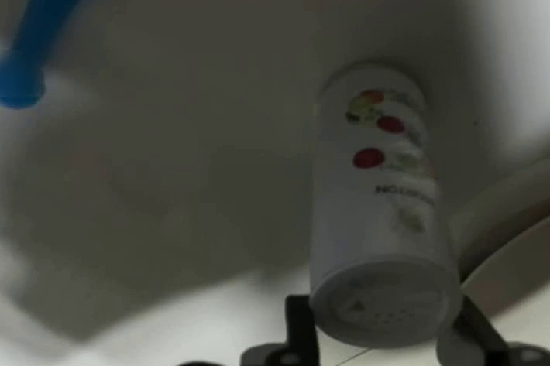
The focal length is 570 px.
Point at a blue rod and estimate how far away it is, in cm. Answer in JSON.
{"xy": [32, 51], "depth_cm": 18.3}
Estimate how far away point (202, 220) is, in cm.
24.7
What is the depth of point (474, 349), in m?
0.14
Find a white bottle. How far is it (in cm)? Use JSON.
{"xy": [373, 220], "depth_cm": 14.8}
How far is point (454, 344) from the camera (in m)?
0.15
